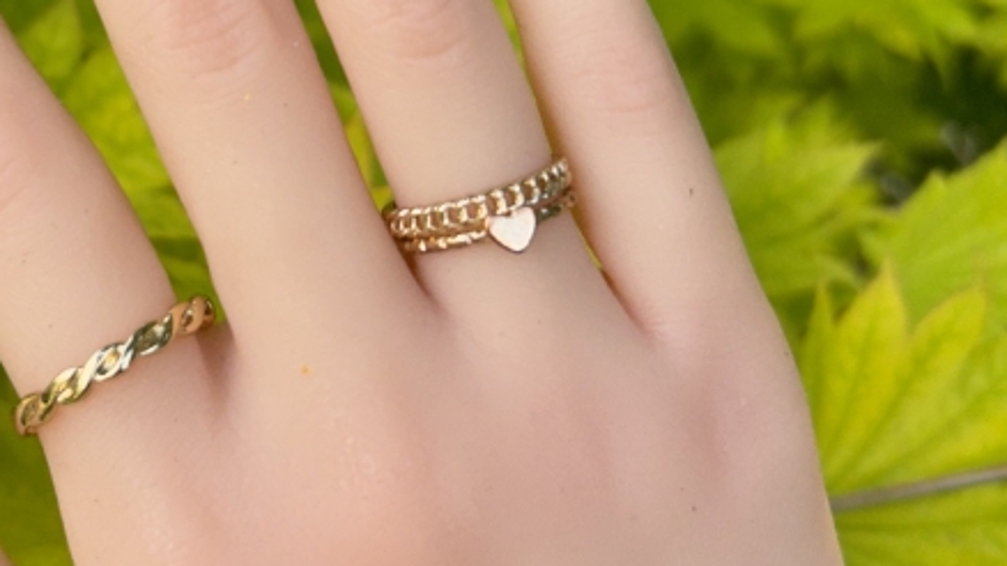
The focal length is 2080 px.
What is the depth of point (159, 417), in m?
0.174
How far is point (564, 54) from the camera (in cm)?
18.9
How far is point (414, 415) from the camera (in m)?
0.173
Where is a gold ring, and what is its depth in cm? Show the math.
Position in the image: (113, 362)
Opposite edges: (19, 417), (212, 302)
Size in the image = sqrt((212 - 19)**2 + (417 - 302)**2) = 225 px
True size ~ 1.9 cm
Distance = focal length * true size / size in the image = 2080 * 1.9 / 225 = 17.6 cm
